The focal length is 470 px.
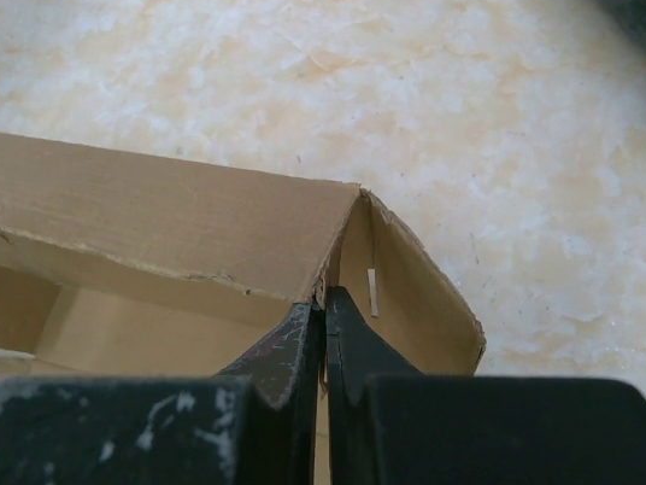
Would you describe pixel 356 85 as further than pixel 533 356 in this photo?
Yes

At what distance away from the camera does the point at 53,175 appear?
18.4 centimetres

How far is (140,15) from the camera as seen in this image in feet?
1.53

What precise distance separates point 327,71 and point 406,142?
9.9cm

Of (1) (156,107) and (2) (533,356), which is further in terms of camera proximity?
(1) (156,107)

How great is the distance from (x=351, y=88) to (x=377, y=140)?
56 millimetres

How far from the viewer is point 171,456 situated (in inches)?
1.23

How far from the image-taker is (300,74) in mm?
408

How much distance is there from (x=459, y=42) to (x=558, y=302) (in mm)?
228

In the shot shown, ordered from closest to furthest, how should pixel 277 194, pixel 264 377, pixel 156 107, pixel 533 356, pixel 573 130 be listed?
1. pixel 264 377
2. pixel 277 194
3. pixel 533 356
4. pixel 573 130
5. pixel 156 107

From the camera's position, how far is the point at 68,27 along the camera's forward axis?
47.6cm

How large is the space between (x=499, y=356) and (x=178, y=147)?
0.30m

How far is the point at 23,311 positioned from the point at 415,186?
0.984ft

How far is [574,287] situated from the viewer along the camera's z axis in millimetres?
312

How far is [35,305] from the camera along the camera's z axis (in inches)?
13.74

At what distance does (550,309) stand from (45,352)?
14.22 inches

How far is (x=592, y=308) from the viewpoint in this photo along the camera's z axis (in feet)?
1.00

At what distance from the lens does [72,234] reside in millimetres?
161

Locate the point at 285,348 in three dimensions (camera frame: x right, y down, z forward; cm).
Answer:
(-0.8, 2.1, 9.5)

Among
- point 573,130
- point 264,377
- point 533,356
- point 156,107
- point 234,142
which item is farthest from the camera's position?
point 156,107

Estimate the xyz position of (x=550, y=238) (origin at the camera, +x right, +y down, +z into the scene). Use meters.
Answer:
(0.159, -0.003, 0.326)

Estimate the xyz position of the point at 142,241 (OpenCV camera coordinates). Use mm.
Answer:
(-59, 0, 155)

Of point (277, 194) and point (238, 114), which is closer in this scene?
point (277, 194)
